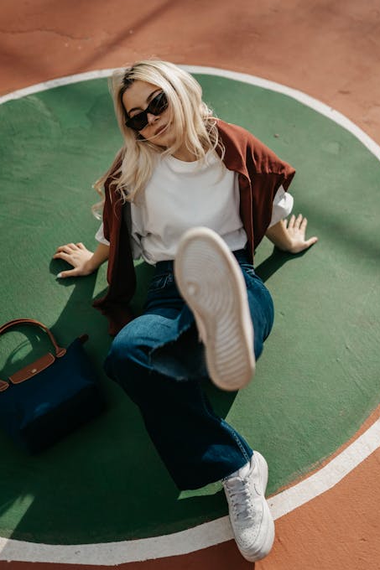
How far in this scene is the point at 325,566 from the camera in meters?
3.40

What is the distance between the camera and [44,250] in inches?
182

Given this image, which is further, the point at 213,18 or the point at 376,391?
the point at 213,18

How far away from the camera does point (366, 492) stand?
3601 millimetres

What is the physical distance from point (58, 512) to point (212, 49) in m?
4.41

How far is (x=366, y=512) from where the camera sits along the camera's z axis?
3.54m

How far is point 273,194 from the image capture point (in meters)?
3.72

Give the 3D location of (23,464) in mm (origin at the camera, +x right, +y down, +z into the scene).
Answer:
(-994, 1071, 3737)

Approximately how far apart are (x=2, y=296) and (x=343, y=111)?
3229 mm

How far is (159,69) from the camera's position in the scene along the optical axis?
3.12m

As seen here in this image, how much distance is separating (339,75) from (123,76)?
10.5 ft

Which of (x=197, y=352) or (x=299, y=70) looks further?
(x=299, y=70)

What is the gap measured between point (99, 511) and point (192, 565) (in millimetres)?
599

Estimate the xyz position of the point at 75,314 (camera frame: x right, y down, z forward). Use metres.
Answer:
(-0.78, 0.20, 4.31)

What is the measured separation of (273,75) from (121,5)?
6.28 feet

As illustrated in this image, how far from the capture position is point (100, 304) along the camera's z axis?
156 inches

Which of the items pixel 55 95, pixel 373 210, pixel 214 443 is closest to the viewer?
pixel 214 443

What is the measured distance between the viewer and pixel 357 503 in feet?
11.7

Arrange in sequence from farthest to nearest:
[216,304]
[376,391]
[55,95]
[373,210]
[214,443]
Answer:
[55,95] → [373,210] → [376,391] → [214,443] → [216,304]

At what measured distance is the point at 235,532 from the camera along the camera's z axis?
3.37 meters

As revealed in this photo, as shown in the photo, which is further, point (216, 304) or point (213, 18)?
point (213, 18)

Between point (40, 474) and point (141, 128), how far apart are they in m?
2.08

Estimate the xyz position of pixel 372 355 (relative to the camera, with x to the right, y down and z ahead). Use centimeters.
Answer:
(118, 46, 408)
